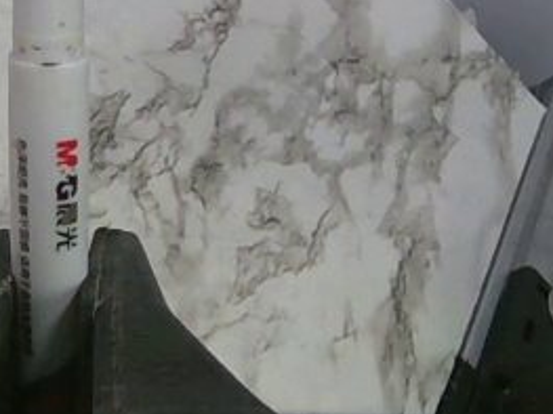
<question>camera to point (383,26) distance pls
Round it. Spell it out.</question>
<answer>fifty-six centimetres</answer>
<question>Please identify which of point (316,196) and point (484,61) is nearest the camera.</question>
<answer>point (316,196)</answer>
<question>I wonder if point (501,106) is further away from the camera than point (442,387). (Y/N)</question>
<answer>Y</answer>
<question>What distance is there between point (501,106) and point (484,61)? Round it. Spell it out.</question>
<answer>three centimetres</answer>
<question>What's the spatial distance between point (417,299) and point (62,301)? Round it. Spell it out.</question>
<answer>thirty-seven centimetres</answer>
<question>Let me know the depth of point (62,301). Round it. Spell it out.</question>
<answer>twelve centimetres</answer>
